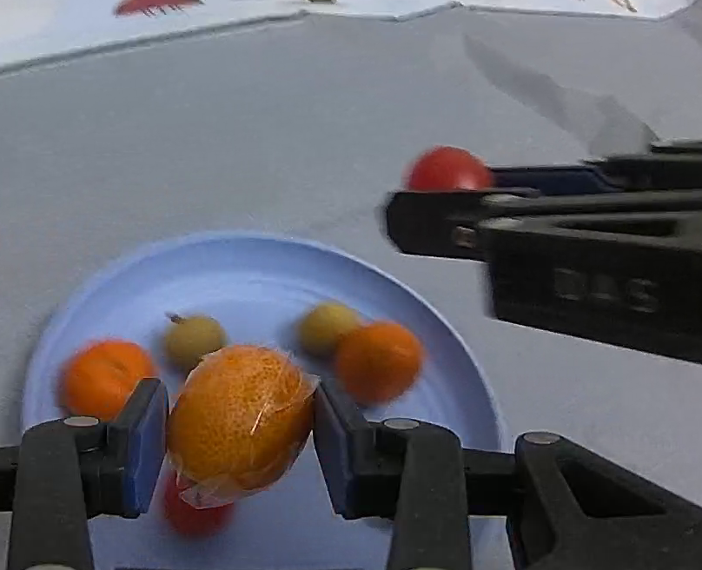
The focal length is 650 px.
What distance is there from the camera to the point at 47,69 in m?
0.388

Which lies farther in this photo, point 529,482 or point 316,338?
point 316,338

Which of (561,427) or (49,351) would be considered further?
(561,427)

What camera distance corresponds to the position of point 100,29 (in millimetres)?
440

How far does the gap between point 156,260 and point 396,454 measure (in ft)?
0.690

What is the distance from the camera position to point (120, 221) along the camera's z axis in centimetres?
32.7

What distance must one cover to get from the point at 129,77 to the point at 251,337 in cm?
22.4

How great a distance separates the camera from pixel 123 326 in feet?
0.902

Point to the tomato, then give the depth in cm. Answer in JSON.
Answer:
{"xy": [445, 168], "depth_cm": 19.1}

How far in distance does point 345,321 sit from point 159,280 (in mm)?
88

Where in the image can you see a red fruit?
(200,513)

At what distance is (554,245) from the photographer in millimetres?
109

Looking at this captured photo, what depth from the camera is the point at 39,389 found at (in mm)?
227

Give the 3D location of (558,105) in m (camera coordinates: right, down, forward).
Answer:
(0.187, -0.154, 0.538)

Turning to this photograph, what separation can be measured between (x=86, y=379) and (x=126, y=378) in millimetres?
16

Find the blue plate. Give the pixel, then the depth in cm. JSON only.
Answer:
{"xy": [254, 266], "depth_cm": 31.5}

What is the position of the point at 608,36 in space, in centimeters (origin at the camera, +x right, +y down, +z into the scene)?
(34.7, -31.1, 75.5)

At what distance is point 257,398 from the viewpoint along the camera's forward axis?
13.9cm

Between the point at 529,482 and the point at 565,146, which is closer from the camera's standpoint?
the point at 529,482

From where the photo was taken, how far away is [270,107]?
0.429 m
